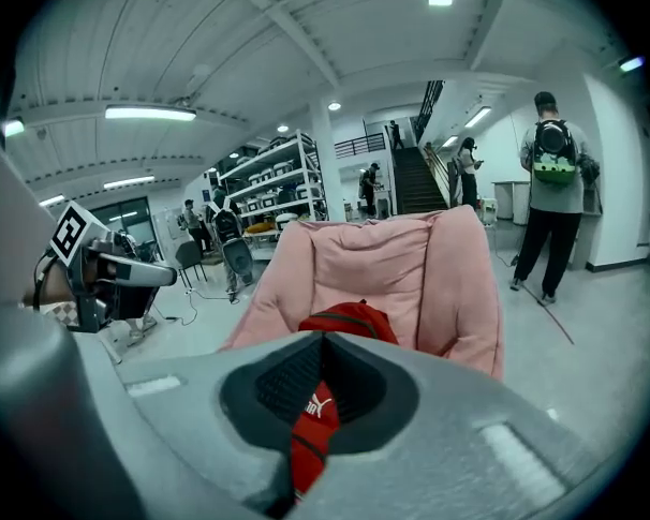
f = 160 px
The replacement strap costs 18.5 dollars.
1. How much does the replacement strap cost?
18.5 dollars
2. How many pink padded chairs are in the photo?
One
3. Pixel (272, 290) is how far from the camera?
~50.9cm
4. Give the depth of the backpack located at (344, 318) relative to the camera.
~33.5cm
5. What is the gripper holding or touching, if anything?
A red strap with a white logo
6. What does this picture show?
A wide-angle view of a large white indoor workspace with a pink padded chair and a red bag in front, and people, shelves and a staircase in the background.
